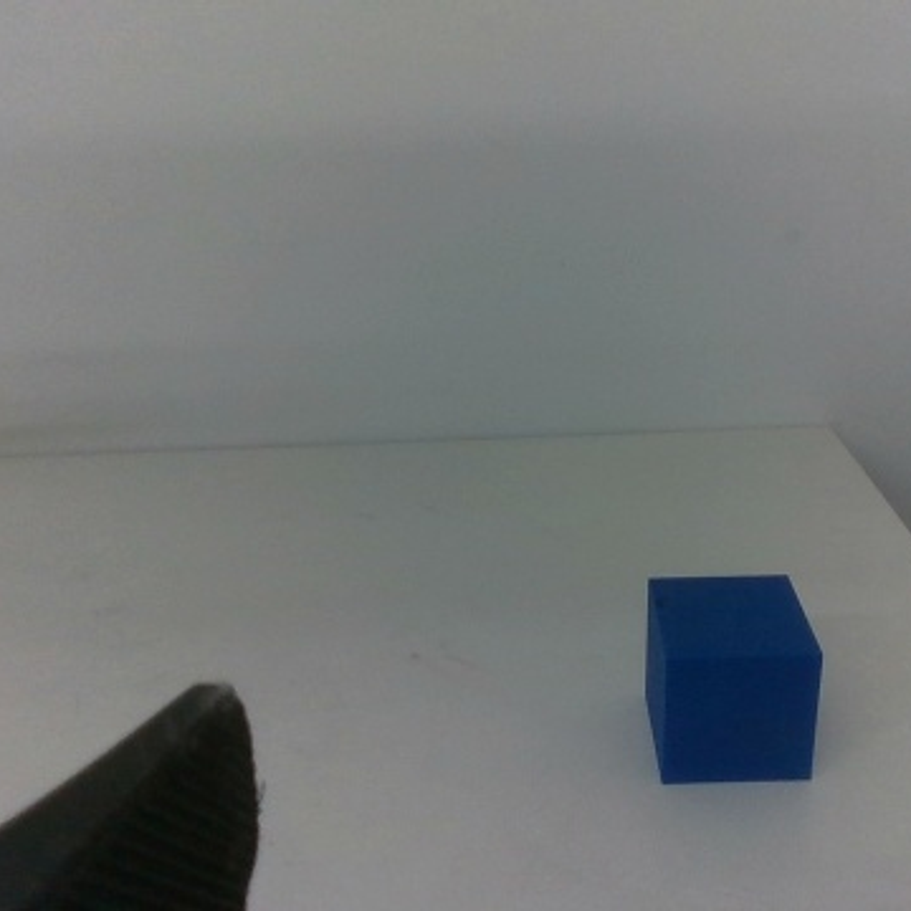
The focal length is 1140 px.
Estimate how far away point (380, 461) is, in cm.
63.9
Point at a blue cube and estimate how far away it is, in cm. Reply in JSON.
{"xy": [735, 654], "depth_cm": 36.0}
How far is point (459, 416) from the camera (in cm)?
65.9
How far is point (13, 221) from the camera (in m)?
0.606
